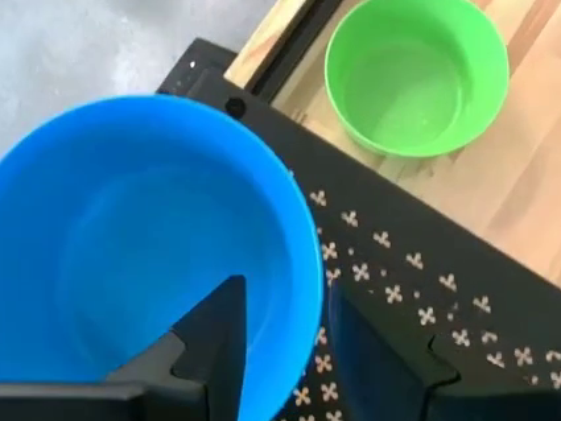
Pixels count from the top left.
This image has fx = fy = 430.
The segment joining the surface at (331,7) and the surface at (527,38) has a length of 5.9 inches.
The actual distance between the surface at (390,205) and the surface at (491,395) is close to 5.6 inches.
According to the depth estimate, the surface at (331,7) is 13.3 inches from the camera.
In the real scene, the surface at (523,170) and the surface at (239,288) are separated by 11.8 inches, point to point.
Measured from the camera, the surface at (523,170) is 12.7 inches away.
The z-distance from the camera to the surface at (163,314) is 6.4 inches.
